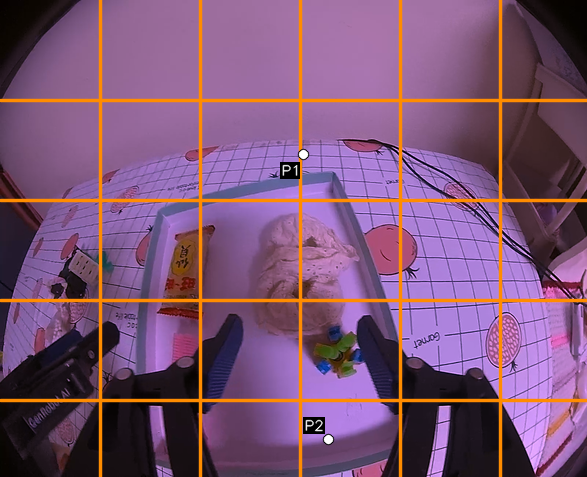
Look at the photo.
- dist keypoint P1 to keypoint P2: 0.358 m.
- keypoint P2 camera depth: 0.141 m.
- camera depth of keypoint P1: 0.321 m.
